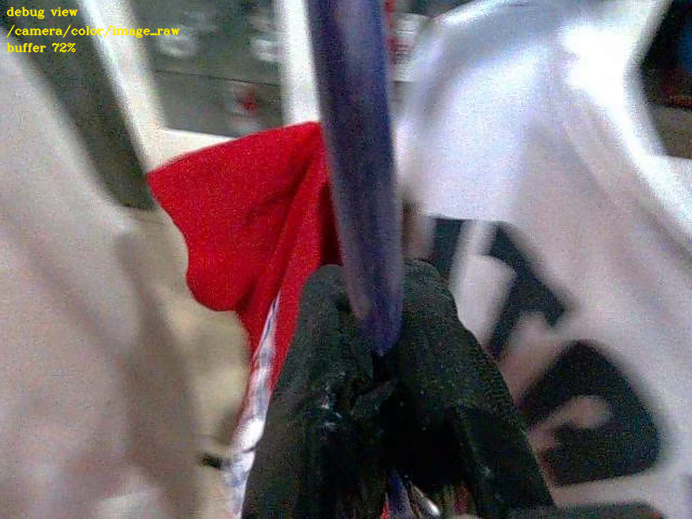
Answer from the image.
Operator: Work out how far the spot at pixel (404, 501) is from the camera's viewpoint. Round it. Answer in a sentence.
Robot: I'd estimate 0.06 meters.
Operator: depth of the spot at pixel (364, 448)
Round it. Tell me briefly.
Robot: 0.06 meters.
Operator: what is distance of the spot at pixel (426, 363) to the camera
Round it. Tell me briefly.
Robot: 0.06 meters or so.
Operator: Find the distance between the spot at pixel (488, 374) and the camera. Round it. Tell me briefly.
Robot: Roughly 0.06 meters.
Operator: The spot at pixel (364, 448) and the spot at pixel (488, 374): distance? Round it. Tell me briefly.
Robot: About 0.02 meters, straight-line.
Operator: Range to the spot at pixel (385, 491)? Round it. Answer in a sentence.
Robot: Its depth is about 0.06 meters.
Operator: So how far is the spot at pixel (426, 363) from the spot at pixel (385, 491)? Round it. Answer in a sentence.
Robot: They're about 0.02 meters apart.
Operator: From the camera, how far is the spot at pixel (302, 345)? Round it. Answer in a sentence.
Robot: The camera is 0.07 meters from the spot at pixel (302, 345).
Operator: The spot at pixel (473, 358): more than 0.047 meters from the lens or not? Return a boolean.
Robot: True
